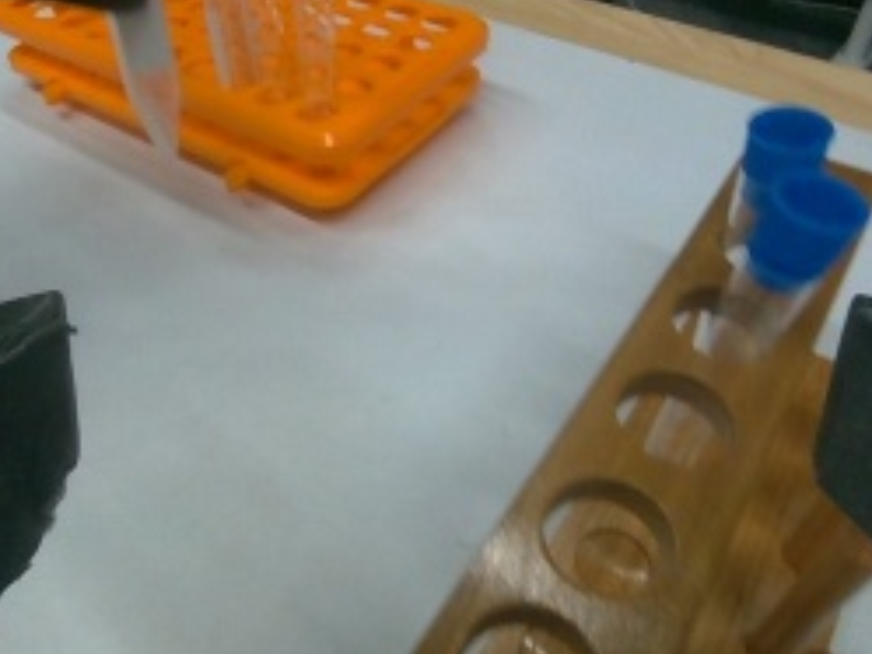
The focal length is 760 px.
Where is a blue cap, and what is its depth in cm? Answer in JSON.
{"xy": [814, 218], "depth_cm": 13.6}
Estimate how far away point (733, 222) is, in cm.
17.8
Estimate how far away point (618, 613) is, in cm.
12.4
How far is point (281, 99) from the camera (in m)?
0.320
